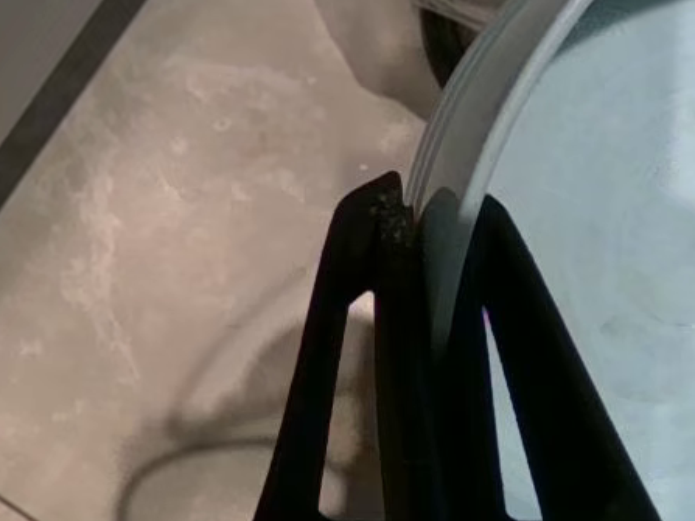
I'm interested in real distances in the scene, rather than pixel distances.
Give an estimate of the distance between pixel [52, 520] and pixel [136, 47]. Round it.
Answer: about 13 inches
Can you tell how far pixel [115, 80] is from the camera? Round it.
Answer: about 27 inches
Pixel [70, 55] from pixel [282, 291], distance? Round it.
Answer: about 9 inches
